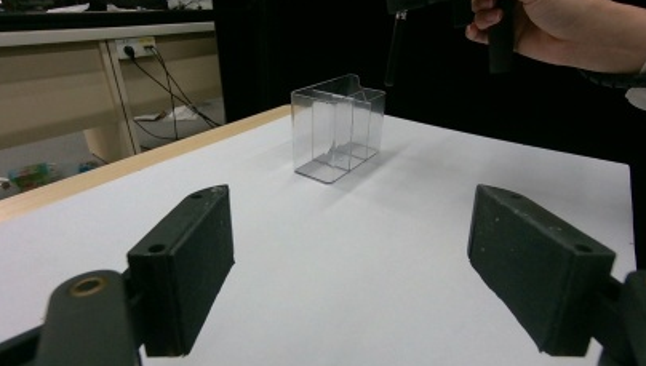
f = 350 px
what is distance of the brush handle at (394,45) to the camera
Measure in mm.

401 millimetres

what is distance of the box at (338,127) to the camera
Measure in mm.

386 millimetres

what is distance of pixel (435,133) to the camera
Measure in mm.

568 millimetres

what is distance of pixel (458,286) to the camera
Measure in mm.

272 millimetres

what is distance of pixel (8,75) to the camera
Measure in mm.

1198 millimetres

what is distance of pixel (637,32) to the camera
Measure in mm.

296 millimetres

